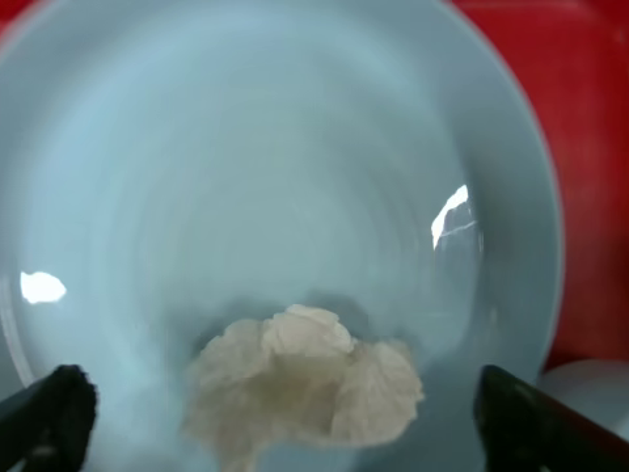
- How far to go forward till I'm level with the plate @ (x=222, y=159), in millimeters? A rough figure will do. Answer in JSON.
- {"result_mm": 63}
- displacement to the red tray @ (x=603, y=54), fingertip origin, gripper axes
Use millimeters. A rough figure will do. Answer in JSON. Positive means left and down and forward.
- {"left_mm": -127, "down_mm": -64, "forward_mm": 112}
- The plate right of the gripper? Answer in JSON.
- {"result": false}
